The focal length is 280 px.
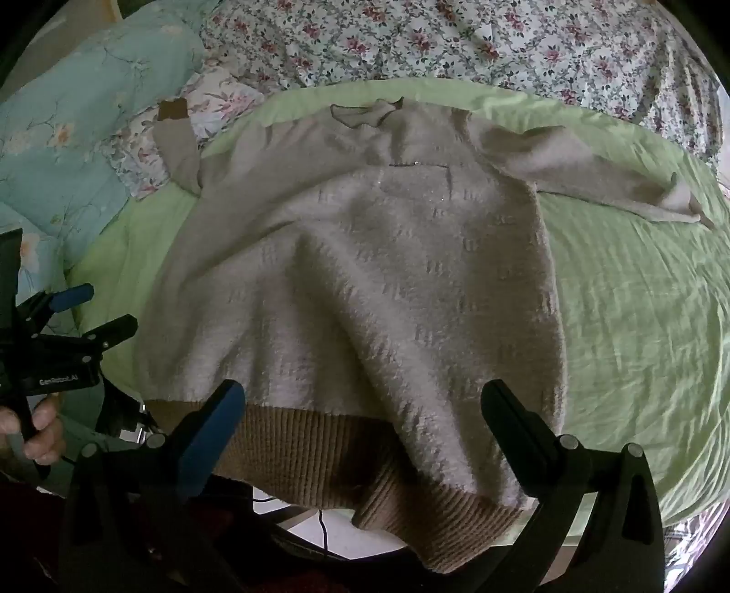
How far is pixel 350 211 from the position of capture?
28.8cm

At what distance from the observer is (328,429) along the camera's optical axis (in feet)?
0.580

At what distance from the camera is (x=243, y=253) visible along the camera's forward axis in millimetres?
248

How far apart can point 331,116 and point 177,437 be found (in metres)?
0.529

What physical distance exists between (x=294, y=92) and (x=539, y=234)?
644mm

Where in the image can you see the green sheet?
[639, 319]

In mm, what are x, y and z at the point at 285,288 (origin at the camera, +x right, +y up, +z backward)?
(-65, 12, -234)

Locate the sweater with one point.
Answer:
(365, 273)

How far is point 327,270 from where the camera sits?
0.215 meters

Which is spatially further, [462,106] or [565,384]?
[462,106]

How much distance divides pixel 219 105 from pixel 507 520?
84.7cm

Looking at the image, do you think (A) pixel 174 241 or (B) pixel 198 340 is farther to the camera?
(A) pixel 174 241

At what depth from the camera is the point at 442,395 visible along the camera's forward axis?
16.5 cm

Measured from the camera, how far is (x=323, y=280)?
21.1cm

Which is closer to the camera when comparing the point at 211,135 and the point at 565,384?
the point at 565,384

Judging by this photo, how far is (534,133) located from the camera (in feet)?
1.013

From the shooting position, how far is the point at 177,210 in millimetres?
408

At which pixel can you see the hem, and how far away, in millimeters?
(319, 447), 173 millimeters

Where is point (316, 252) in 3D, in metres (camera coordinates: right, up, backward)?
(-0.038, 0.041, -0.230)

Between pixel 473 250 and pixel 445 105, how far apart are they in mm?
323
